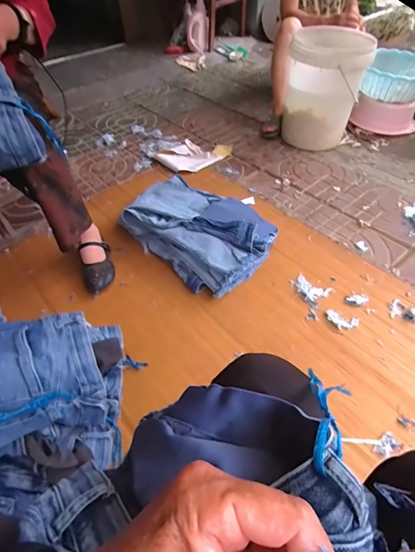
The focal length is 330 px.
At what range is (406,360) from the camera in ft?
2.497

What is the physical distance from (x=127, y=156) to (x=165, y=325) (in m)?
1.107

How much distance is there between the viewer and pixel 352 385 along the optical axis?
2.401ft

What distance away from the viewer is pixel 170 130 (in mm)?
1844

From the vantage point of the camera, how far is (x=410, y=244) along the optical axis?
3.449ft

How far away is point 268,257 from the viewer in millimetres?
1019

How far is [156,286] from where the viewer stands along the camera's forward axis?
999 mm

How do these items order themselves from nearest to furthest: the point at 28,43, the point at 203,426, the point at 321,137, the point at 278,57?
the point at 203,426 < the point at 28,43 < the point at 321,137 < the point at 278,57

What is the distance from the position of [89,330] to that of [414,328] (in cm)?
78.4

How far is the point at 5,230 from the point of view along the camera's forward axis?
4.417 feet

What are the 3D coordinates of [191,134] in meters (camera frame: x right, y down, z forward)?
(-0.085, -0.752, 1.768)

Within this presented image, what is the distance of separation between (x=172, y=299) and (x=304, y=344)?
14.75 inches

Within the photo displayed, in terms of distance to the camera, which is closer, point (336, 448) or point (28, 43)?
point (336, 448)

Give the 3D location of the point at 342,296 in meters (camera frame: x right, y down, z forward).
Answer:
(0.364, 0.056, 0.899)

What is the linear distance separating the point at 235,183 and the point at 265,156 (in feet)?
0.926

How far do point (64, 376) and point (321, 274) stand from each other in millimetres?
714

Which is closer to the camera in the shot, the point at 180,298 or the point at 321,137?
the point at 180,298

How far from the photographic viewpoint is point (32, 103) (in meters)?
0.971

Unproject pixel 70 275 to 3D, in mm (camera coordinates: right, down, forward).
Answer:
(-433, -1, 1053)

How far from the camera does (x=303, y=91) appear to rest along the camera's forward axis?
1366mm

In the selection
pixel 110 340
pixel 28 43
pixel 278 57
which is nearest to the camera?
pixel 110 340

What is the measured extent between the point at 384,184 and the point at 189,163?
801 millimetres

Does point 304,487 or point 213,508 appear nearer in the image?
point 213,508
